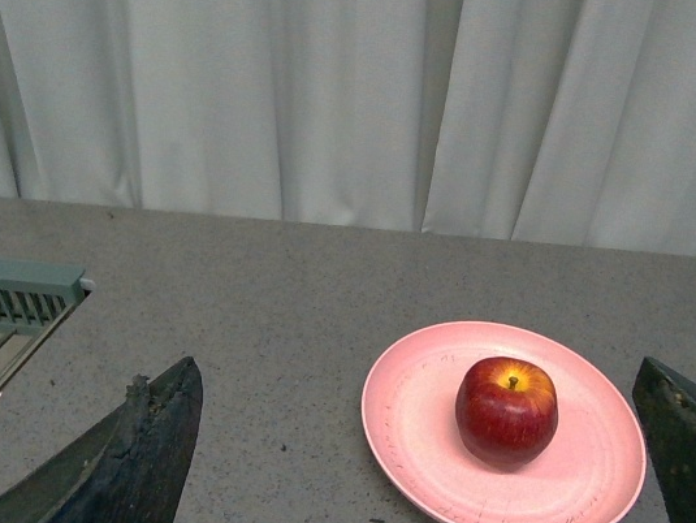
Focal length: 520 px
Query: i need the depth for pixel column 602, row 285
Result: ~25.5 inches
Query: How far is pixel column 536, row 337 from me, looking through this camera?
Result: ~19.8 inches
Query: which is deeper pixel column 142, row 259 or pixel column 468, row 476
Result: pixel column 142, row 259
